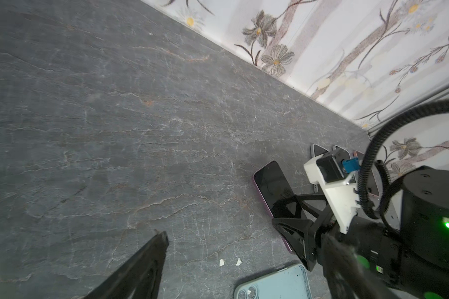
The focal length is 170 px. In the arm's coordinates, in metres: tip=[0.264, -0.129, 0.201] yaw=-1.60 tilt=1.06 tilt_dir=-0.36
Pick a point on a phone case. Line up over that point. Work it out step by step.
Phone case: at (286, 283)
Going straight down, the gripper lands at: (176, 246)
Error right in the picture ~ 0.195 m
Error up in the picture ~ -0.055 m
Picture right, in the arm's axes = (cos(yaw), sin(yaw)) = (cos(-1.60), sin(-1.60)) = (-0.029, -1.000)
Picture up, in the arm's axes = (-sin(yaw), cos(yaw)) = (1.000, -0.029)
Move = error right * picture right + error up * picture up = 0.195 * (-0.029, -1.000) + (-0.055) * (1.000, -0.029) = (-0.061, -0.193) m
New position = tip + move = (0.264, -0.129) + (-0.061, -0.193) = (0.203, -0.322) m
Distance to move = sqrt((-0.061)**2 + (-0.193)**2) = 0.202 m
Lined up before moving (within 0.02 m)? 0.202 >= 0.02, so no
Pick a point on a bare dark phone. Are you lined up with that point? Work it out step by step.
Bare dark phone: at (277, 195)
Going straight down, the gripper lands at: (176, 246)
Error right in the picture ~ 0.154 m
Error up in the picture ~ 0.075 m
Picture right, in the arm's axes = (cos(yaw), sin(yaw)) = (cos(-1.60), sin(-1.60)) = (-0.029, -1.000)
Picture up, in the arm's axes = (-sin(yaw), cos(yaw)) = (1.000, -0.029)
Move = error right * picture right + error up * picture up = 0.154 * (-0.029, -1.000) + 0.075 * (1.000, -0.029) = (0.071, -0.156) m
New position = tip + move = (0.264, -0.129) + (0.071, -0.156) = (0.335, -0.285) m
Distance to move = sqrt(0.071**2 + (-0.156)**2) = 0.171 m
Lined up (within 0.02 m)? 0.171 >= 0.02, so no
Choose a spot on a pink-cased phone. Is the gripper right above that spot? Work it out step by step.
Pink-cased phone: at (269, 212)
Going straight down, the gripper lands at: (176, 246)
Error right in the picture ~ 0.135 m
Error up in the picture ~ 0.047 m
Picture right, in the arm's axes = (cos(yaw), sin(yaw)) = (cos(-1.60), sin(-1.60)) = (-0.029, -1.000)
Picture up, in the arm's axes = (-sin(yaw), cos(yaw)) = (1.000, -0.029)
Move = error right * picture right + error up * picture up = 0.135 * (-0.029, -1.000) + 0.047 * (1.000, -0.029) = (0.043, -0.136) m
New position = tip + move = (0.264, -0.129) + (0.043, -0.136) = (0.307, -0.265) m
Distance to move = sqrt(0.043**2 + (-0.136)**2) = 0.143 m
Lined up (within 0.02 m)? 0.143 >= 0.02, so no
